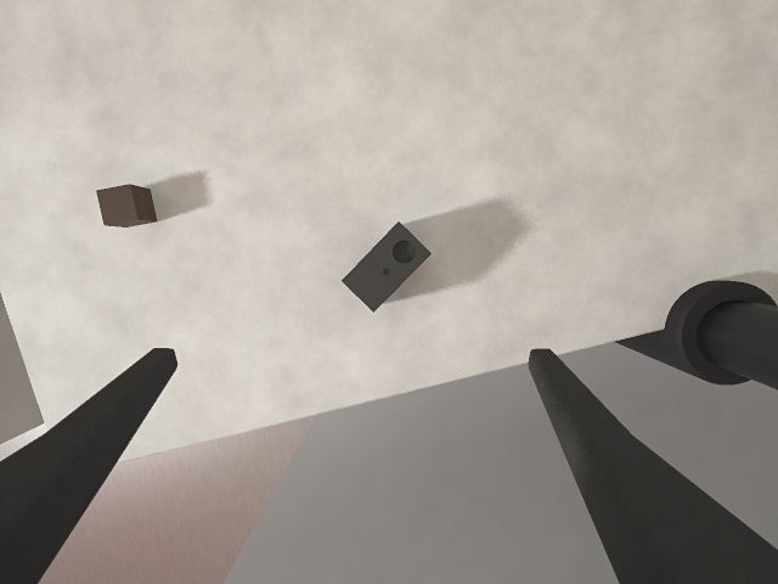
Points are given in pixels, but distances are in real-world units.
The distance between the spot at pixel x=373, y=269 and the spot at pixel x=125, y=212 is 0.217 metres.
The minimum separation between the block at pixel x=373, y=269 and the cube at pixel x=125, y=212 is 0.182 metres.
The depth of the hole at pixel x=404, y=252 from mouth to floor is 0.006 metres.
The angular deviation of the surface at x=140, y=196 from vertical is 0°.
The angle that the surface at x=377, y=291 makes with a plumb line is 90°.
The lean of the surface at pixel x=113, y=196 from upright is 90°.
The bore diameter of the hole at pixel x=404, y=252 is 0.018 metres.
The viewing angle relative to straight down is 6°.
